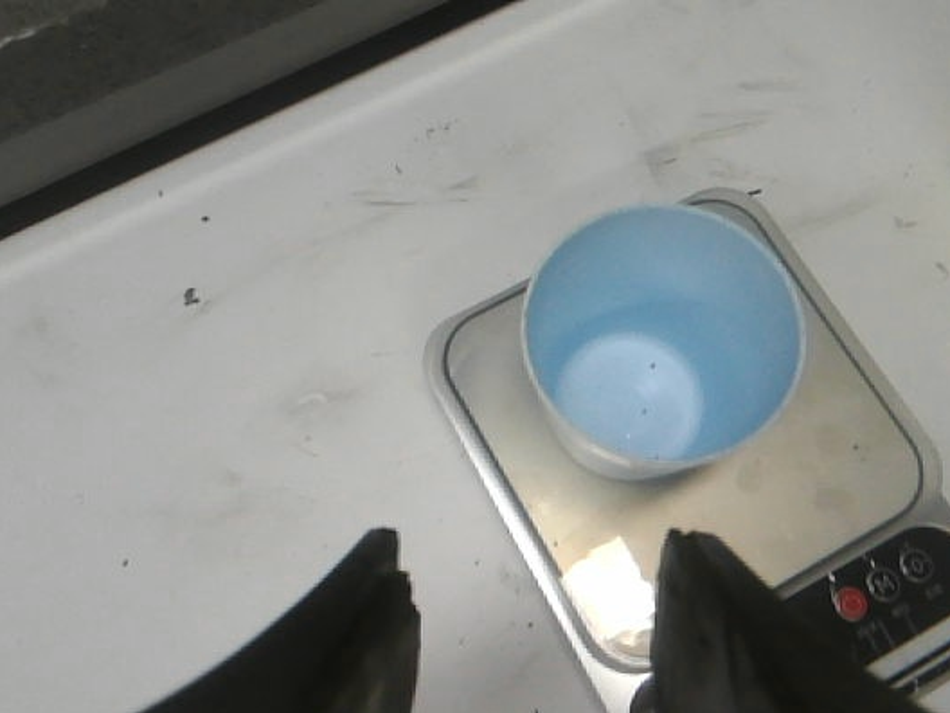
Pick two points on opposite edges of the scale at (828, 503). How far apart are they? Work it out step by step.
Physical span ≈ 14.6 cm
Edge pixels: (539, 583), (894, 393)
Span in the image = √((894 - 539)² + (583 - 393)²) = 403 px
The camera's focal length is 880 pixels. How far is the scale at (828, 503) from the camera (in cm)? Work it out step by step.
Distance = focal length · physical span / span in the image = 880 · 14.6 / 403 = 31.9 cm
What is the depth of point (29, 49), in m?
0.288
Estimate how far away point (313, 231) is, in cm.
37.3
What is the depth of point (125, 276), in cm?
36.5
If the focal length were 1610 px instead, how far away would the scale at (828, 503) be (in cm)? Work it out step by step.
Distance = focal length · physical span / span in the image = 1610 · 14.6 / 403 = 58.3 cm
